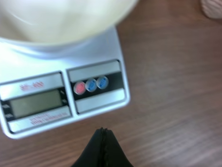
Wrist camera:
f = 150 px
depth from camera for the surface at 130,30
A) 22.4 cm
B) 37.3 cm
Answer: A
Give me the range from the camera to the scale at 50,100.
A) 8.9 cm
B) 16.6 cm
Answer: B
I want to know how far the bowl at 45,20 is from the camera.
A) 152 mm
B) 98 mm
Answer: A
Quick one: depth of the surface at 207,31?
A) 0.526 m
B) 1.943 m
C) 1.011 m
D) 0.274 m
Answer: D
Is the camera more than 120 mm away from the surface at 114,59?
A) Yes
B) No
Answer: A
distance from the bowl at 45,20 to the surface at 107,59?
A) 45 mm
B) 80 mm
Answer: B
